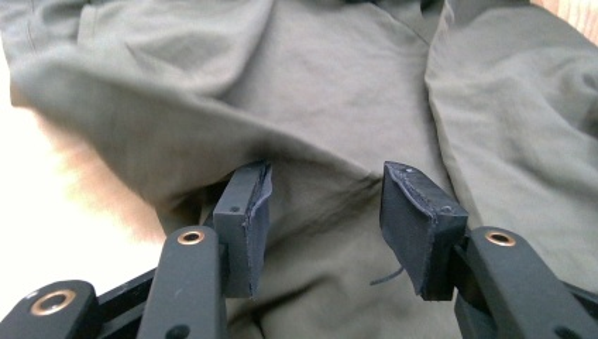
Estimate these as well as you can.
Input: Find the depth of the spot at (x=370, y=230). (in mm)
Output: 130
Input: Judging by depth only, is the spot at (x=478, y=235) nearer to the viewer than the spot at (x=377, y=33)?
Output: Yep
Input: Figure out whether the spot at (x=342, y=129) or the spot at (x=291, y=308) is nearer the camera.
Output: spot at (x=291, y=308)
